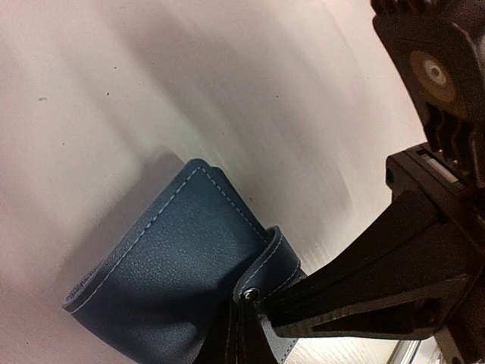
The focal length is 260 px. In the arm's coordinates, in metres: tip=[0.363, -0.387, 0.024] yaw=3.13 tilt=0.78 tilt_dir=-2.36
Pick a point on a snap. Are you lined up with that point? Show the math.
Snap: pixel (248, 289)
Going straight down, the gripper lands at: (213, 298)
Gap right in the picture ~ 0.005 m
Gap up in the picture ~ 0.010 m
Picture right, in the arm's axes = (cos(yaw), sin(yaw)) = (cos(3.13), sin(3.13)) = (-1.000, 0.012)
Picture up, in the arm's axes = (-sin(yaw), cos(yaw)) = (-0.012, -1.000)
Move = gap right * picture right + gap up * picture up = 0.005 * (-1.000, 0.012) + 0.010 * (-0.012, -1.000) = (-0.005, -0.010) m
New position = tip + move = (0.363, -0.387) + (-0.005, -0.010) = (0.358, -0.397) m
Distance to move = sqrt((-0.005)**2 + (-0.010)**2) = 0.011 m
Lined up (within 0.02 m)? 0.011 < 0.02, so yes
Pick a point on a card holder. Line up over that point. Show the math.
Card holder: pixel (167, 257)
Going straight down, the gripper lands at: (213, 298)
Gap right in the picture ~ -0.027 m
Gap up in the picture ~ 0.026 m
Picture right, in the arm's axes = (cos(yaw), sin(yaw)) = (cos(3.13), sin(3.13)) = (-1.000, 0.012)
Picture up, in the arm's axes = (-sin(yaw), cos(yaw)) = (-0.012, -1.000)
Move = gap right * picture right + gap up * picture up = -0.027 * (-1.000, 0.012) + 0.026 * (-0.012, -1.000) = (0.027, -0.026) m
New position = tip + move = (0.363, -0.387) + (0.027, -0.026) = (0.390, -0.413) m
Distance to move = sqrt(0.027**2 + (-0.026)**2) = 0.037 m
Already lined up (within 0.02 m)? 0.037 >= 0.02, so no
